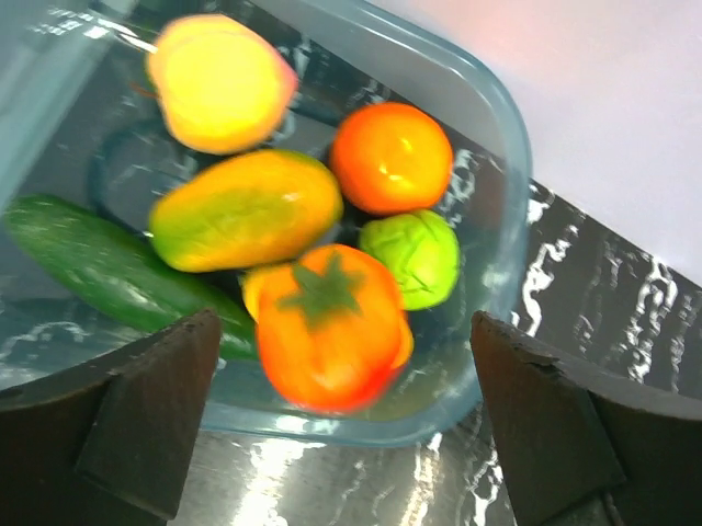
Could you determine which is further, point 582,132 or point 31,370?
point 582,132

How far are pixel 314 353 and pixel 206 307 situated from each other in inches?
4.01

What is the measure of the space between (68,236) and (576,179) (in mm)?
369

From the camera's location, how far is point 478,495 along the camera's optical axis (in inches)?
13.37

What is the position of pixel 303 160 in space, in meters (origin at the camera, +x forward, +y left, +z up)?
(0.240, 0.028, 0.060)

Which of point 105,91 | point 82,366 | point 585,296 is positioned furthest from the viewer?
point 585,296

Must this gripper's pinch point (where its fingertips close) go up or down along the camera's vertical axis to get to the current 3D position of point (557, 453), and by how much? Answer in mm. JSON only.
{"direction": "down", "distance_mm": 20}

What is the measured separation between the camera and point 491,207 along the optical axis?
0.36m

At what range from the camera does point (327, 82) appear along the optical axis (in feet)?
1.06

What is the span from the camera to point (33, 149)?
10.39 inches

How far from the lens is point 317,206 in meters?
0.23

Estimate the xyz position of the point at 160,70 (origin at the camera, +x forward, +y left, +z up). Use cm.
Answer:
(22.9, 10.4, 10.6)

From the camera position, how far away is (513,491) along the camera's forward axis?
4.35 inches

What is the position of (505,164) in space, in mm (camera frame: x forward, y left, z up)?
(283, -101, 68)

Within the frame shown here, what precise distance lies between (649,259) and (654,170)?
0.465 feet

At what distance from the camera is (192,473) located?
0.918ft

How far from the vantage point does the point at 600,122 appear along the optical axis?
0.28 meters

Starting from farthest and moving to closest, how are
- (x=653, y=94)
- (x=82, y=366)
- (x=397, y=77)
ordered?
(x=397, y=77) → (x=653, y=94) → (x=82, y=366)

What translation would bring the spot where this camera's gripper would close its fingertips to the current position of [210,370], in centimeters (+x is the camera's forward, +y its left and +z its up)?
(-1.0, 4.5, -1.5)

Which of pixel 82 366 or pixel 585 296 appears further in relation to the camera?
pixel 585 296

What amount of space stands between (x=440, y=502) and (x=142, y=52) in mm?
393

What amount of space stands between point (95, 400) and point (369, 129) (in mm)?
239

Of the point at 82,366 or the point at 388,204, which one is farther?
the point at 388,204

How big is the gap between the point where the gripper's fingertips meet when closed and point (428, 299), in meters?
0.14

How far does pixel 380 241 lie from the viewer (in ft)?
0.90

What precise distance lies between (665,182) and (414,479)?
291mm

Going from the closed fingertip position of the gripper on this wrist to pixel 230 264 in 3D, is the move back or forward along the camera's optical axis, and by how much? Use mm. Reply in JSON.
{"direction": "forward", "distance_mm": 94}
